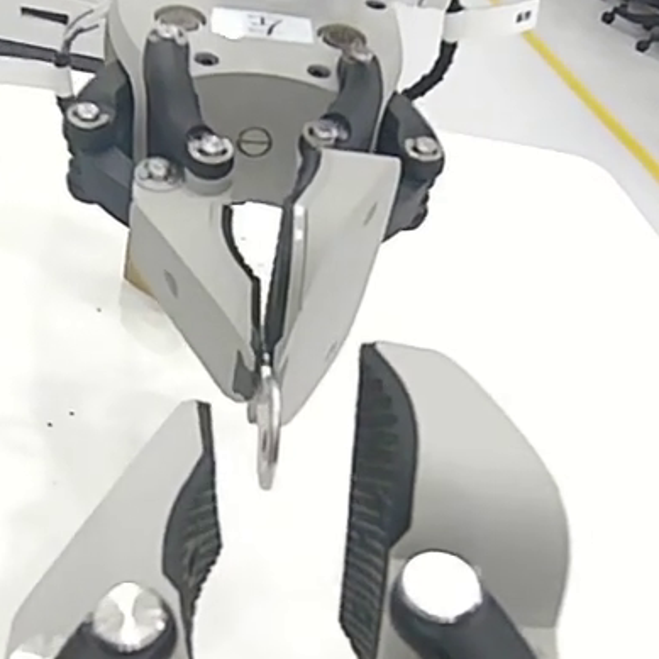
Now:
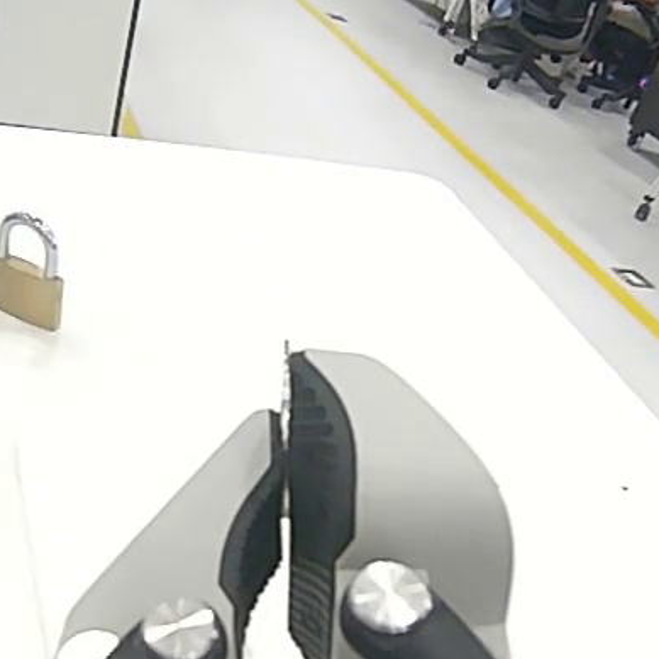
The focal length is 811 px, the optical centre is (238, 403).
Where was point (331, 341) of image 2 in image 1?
[474, 338]
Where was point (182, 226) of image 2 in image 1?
hidden
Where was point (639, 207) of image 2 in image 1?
out of view
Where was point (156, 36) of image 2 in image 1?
out of view
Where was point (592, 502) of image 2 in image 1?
out of view
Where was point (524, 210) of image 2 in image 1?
out of view
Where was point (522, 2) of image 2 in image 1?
out of view
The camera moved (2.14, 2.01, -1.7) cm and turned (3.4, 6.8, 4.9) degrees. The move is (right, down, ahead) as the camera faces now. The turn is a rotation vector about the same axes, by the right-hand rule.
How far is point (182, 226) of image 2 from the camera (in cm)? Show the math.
Same point in image 1: hidden, so can't triangulate
Estimated depth ~ 59.4 cm
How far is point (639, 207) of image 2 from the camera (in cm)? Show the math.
Same point in image 1: out of view, so can't triangulate
Estimated depth ~ 336.6 cm
